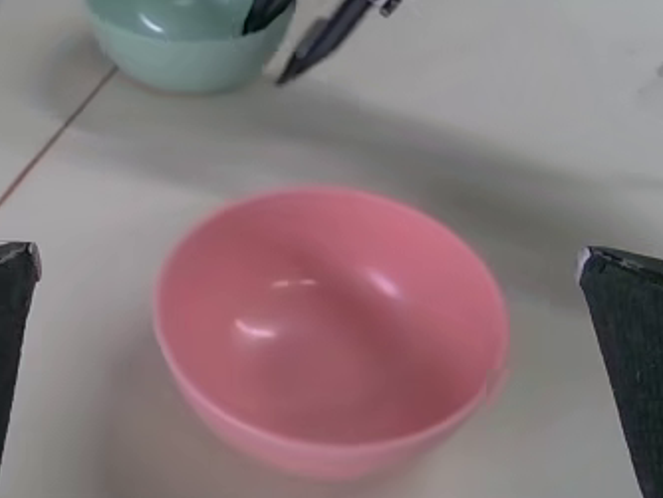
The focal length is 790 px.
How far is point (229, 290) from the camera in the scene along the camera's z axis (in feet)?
1.034

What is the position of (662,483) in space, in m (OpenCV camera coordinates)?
(0.035, 0.025, 0.089)

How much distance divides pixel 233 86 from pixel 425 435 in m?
0.267

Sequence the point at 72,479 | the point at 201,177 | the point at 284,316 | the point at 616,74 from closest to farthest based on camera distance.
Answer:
1. the point at 72,479
2. the point at 284,316
3. the point at 201,177
4. the point at 616,74

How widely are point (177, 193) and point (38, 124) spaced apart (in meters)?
0.100

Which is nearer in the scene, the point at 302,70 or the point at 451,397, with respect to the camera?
the point at 451,397

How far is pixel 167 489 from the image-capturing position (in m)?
0.264

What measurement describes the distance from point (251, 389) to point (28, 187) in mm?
170

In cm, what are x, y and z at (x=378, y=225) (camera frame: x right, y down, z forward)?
(1.9, -1.0, 33.6)

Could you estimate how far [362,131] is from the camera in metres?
0.440

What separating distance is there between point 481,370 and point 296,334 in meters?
0.074

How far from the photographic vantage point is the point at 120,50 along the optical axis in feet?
1.388

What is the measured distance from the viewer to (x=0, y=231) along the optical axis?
1.162 ft

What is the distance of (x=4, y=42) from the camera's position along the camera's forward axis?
1.555 ft

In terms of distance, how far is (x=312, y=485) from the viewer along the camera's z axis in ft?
0.899

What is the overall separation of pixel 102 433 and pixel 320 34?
249mm

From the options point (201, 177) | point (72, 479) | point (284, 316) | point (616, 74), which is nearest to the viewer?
point (72, 479)

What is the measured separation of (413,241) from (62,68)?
0.258m

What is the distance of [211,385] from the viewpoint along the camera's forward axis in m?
0.289

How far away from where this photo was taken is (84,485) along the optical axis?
25.9 centimetres

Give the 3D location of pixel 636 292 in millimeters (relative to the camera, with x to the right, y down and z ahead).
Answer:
(35, 5, 95)

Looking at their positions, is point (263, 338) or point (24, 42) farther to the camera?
point (24, 42)

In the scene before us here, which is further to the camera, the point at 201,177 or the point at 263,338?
the point at 201,177
